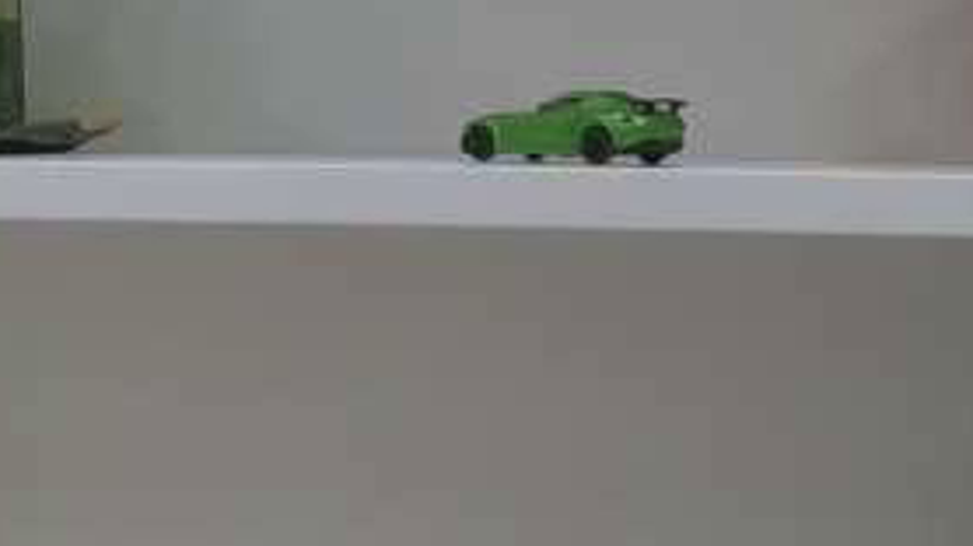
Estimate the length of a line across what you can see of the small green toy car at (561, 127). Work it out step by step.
True size ≈ 7.7 cm
Opposite edges: (467, 125), (684, 130)
Size in the image = √((684 − 467)² + (130 − 125)²) = 217 px
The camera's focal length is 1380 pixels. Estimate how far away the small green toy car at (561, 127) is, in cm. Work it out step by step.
Depth = focal length × true size ÷ size in the image = 1380 × 7.7 ÷ 217 = 49.0 cm
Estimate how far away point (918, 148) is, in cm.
63.1
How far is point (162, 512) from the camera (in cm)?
69.6
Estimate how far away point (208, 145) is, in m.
0.658
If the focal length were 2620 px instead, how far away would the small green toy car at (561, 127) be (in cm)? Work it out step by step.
Depth = focal length × true size ÷ size in the image = 2620 × 7.7 ÷ 217 = 93.0 cm
